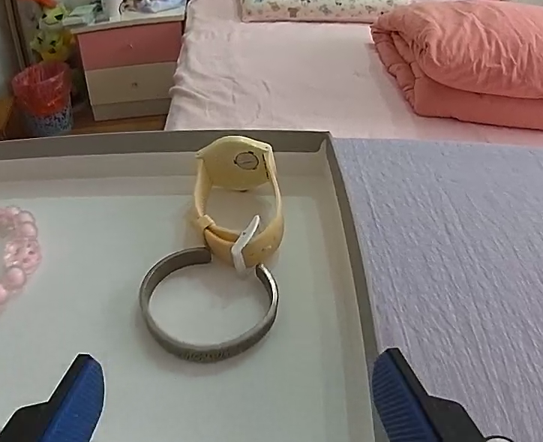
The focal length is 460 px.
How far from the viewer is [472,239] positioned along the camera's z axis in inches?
10.41

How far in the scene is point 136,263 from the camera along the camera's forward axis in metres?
0.242

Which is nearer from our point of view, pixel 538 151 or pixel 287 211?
pixel 287 211

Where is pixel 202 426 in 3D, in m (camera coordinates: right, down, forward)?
(-0.027, 0.083, 0.172)

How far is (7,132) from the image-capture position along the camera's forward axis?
1534 millimetres

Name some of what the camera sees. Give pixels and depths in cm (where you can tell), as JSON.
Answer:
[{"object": "pink bed", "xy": [315, 81], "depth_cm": 117.6}, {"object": "grey bangle", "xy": [210, 352]}, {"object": "yellow watch", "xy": [237, 161], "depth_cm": 27.2}, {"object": "white tray", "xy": [354, 278], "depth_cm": 21.0}]

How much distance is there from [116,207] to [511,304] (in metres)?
0.240

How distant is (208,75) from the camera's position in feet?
3.944

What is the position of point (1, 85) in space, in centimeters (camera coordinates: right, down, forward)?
(-120.9, -63.1, 177.3)

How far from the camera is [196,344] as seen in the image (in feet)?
0.635

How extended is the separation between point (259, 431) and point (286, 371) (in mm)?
31

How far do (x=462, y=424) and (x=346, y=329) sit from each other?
12.8 centimetres

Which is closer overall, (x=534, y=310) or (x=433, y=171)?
(x=534, y=310)

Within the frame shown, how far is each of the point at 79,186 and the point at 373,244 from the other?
0.193 m

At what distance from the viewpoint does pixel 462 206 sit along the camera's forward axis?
29.1 cm

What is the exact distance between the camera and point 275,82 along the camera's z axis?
3.806ft

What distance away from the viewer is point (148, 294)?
0.221 meters
